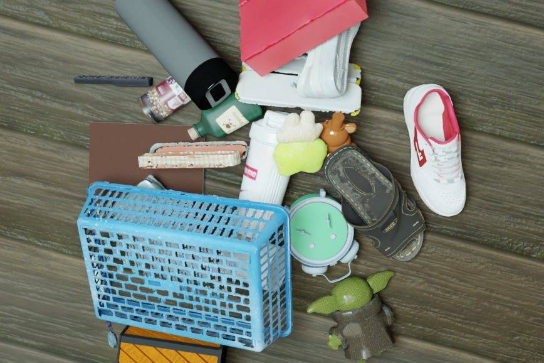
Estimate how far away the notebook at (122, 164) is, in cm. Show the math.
Edge pixels: (88, 165), (204, 169)
Physical size across the line of sight ≈ 21.1 cm
Apparent size = √((204 − 88)² + (169 − 165)²) = 116 px
Focal length ≈ 580 px
Depth = focal length × physical size ÷ apparent size = 580 × 21.1 ÷ 116 = 105.5 cm
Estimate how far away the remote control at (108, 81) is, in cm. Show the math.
Edge pixels: (73, 80), (153, 82)
Physical size across the line of sight ≈ 14.3 cm
Apparent size = √((153 − 73)² + (82 − 80)²) = 80 px
Depth = focal length × physical size ÷ apparent size = 580 × 14.3 ÷ 80 = 103.7 cm
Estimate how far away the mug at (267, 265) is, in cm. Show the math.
Edge pixels: (234, 258), (284, 233)
Physical size across the line of sight ≈ 9.9 cm
Apparent size = √((284 − 234)² + (258 − 233)²) = 56 px
Depth = focal length × physical size ÷ apparent size = 580 × 9.9 ÷ 56 = 102.5 cm
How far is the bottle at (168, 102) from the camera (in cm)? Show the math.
Edge pixels: (144, 113), (181, 87)
Physical size across the line of sight ≈ 8.0 cm
Apparent size = √((181 − 144)² + (113 − 87)²) = 45 px
Depth = focal length × physical size ÷ apparent size = 580 × 8.0 ÷ 45 = 103.1 cm
